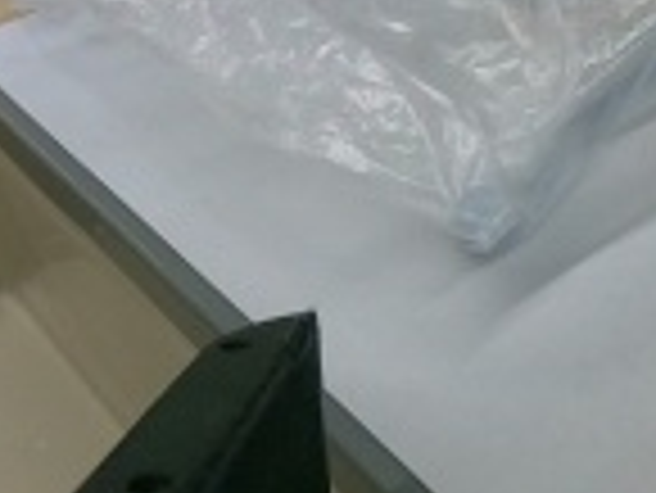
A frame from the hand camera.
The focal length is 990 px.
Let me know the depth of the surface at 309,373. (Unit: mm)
about 95 millimeters
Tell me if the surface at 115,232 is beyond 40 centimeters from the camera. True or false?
false
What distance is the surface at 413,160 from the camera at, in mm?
about 252 millimeters
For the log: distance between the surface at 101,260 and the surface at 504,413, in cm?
about 10.3 centimeters
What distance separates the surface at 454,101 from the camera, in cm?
about 25.5 centimeters
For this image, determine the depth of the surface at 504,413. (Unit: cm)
about 22.9 centimeters
